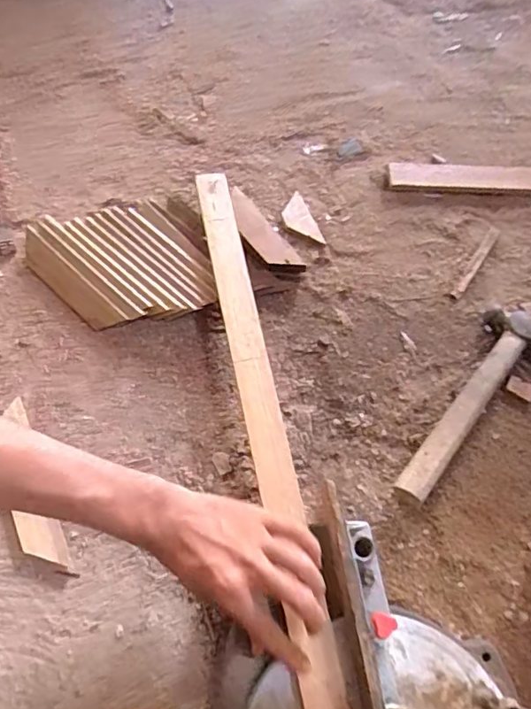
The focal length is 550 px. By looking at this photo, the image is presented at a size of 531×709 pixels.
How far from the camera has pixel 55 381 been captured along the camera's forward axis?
1.870 ft

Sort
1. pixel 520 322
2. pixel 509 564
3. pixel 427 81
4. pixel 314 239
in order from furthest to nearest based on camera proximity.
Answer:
pixel 427 81 → pixel 314 239 → pixel 520 322 → pixel 509 564

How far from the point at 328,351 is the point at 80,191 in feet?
1.229

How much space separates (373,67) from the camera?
81.0 cm

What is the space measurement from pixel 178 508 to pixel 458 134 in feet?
2.083

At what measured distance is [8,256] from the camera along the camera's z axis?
2.077ft

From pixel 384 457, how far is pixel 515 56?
2.308 ft

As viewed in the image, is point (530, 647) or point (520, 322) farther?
point (520, 322)

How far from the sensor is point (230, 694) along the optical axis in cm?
45.3

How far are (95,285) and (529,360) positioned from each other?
0.484 m

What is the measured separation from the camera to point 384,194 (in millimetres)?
700

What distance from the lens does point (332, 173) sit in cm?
70.9

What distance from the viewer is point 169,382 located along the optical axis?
0.576 m

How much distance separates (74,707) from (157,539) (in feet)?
0.573

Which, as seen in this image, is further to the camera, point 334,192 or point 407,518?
point 334,192

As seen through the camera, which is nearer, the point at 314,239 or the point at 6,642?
the point at 6,642

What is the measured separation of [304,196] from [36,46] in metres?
0.465

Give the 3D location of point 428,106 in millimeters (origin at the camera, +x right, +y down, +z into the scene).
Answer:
(230, -350, 777)

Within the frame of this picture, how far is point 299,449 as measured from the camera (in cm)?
55.0

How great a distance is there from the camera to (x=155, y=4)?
84.1cm

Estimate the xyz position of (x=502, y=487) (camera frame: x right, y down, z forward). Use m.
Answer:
(0.235, 0.132, 0.547)

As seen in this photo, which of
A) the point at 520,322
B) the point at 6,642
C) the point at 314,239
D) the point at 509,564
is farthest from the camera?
the point at 314,239

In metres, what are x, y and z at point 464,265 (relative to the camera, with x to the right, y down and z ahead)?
(0.237, -0.106, 0.658)
